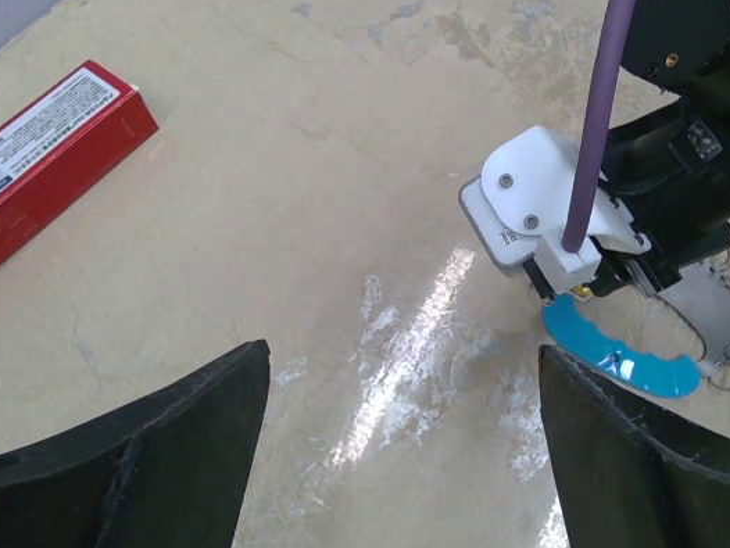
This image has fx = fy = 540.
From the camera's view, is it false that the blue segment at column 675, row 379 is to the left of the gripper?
yes
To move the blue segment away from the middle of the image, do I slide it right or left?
right
